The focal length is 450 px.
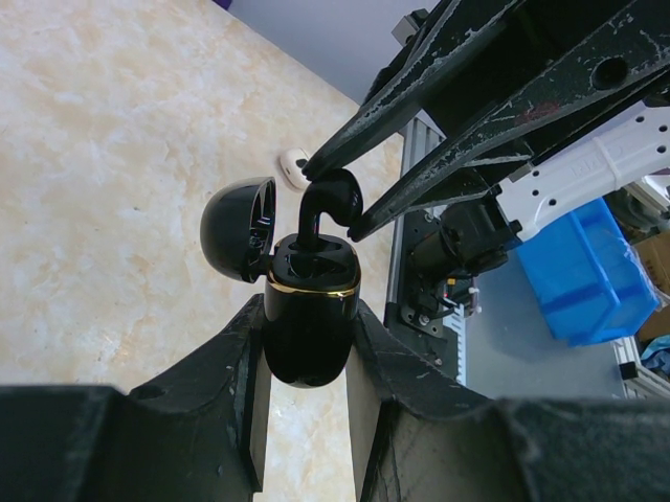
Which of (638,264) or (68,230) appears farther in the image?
(638,264)

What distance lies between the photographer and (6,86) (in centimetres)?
39.6

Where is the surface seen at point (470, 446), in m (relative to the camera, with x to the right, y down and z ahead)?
(0.012, 0.017, 0.040)

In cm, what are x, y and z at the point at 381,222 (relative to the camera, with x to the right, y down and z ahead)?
(1.3, -0.8, 13.1)

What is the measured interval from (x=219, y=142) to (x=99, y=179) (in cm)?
15.0

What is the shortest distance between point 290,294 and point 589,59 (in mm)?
103

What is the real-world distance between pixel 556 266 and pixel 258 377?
731 mm

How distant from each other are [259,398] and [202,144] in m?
0.45

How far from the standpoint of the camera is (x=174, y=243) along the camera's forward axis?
42.8 cm

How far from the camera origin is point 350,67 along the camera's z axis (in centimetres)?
75.9

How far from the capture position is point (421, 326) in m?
0.57

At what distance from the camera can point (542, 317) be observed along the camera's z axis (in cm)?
75.3

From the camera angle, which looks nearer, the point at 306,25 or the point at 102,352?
the point at 102,352

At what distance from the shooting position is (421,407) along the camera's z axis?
0.221 ft

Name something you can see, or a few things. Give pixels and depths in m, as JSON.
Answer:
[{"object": "tabletop", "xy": [65, 157], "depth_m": 0.400}, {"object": "charging case", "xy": [311, 303], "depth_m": 0.112}]

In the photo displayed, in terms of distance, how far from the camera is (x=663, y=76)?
141 millimetres

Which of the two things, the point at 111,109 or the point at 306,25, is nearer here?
the point at 111,109

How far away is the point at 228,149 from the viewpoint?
52.4cm
